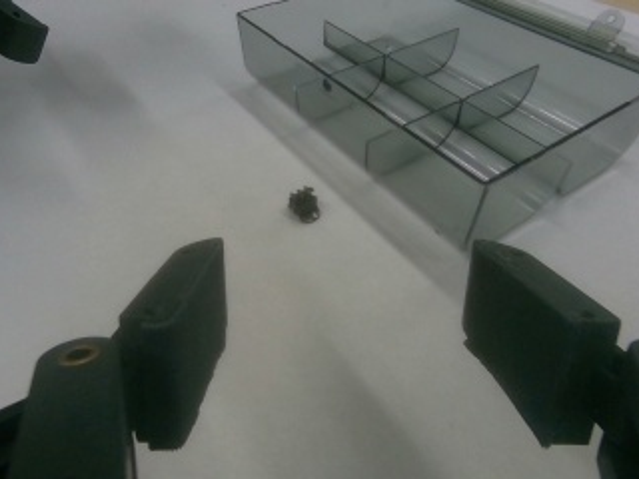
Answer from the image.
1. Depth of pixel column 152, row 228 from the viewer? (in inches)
7.9in.
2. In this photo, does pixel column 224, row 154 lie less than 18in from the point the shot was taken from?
Yep.
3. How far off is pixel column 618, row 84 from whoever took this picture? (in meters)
0.217m.
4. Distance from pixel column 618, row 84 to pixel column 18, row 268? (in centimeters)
29.5cm.
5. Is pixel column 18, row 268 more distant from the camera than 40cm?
Nope.
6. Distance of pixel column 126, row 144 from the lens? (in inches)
9.6in.
